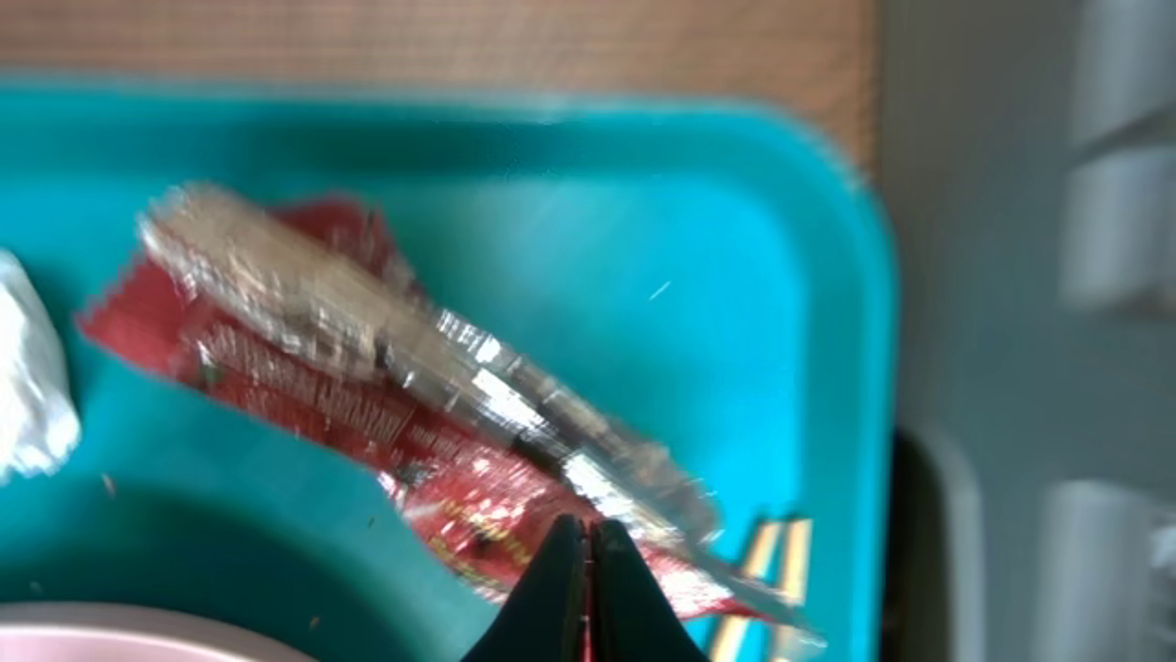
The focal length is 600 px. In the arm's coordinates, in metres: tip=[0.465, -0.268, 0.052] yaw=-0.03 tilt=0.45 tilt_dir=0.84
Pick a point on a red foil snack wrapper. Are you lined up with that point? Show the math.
Red foil snack wrapper: at (480, 502)
Spot straight below the gripper: (553, 497)
Offset right in the image ≈ -0.013 m
Offset up in the image ≈ 0.000 m
Image right, in the arm's axes = (cos(yaw), sin(yaw)) = (cos(-0.03), sin(-0.03)) = (1.000, -0.030)
Image up, in the arm's axes = (-sin(yaw), cos(yaw)) = (0.030, 1.000)
Move = offset right × image right + offset up × image up = -0.013 × (1.000, -0.030) + 0.000 × (0.030, 1.000) = (-0.013, 0.000) m
New position = tip + move = (0.465, -0.268) + (-0.013, 0.000) = (0.452, -0.268) m
Length of the move = √((-0.013)² + 0.000²) = 0.013 m
Lined up (within 0.02 m)? 0.013 < 0.02, so yes
